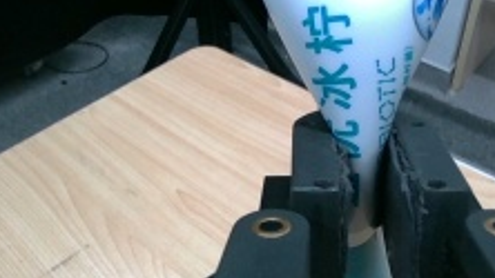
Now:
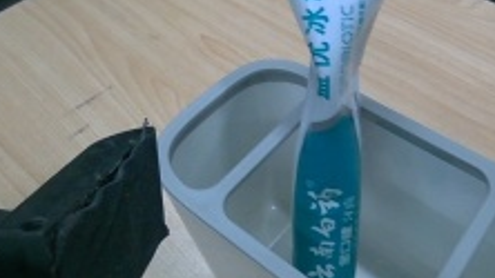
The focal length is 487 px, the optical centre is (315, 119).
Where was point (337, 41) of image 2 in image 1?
moved
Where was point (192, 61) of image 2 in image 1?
[168, 217]
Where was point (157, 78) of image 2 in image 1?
[133, 236]
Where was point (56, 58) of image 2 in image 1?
[34, 215]
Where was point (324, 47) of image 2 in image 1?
moved
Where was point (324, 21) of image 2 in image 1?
moved
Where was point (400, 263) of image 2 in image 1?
out of view
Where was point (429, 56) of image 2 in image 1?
hidden
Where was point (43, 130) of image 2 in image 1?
out of view
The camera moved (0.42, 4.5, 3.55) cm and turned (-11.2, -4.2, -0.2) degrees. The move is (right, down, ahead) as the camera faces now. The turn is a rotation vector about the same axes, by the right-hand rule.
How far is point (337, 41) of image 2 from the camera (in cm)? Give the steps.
Same point in image 1: it moved, so can't triangulate
Estimated depth ≈ 14.5 cm
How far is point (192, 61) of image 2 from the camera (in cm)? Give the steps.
Same point in image 1: (168, 217)
Lens distortion: small
Corrected for the turn = (168, 217) rotated by (11.2, 4.2, 0.2) degrees = (209, 119)
Shift in y = 119 − 61 = 58 px
Pixels from centre = 119 − 119 = 0 px
Depth = (focal length × move down − pixels from centre × move ahead) / shift = (487 × 4.5 − 0 × 3.55) / 58 = (2191.5 − 0) / 58 = 2191.5 / 58 = 37.8 cm
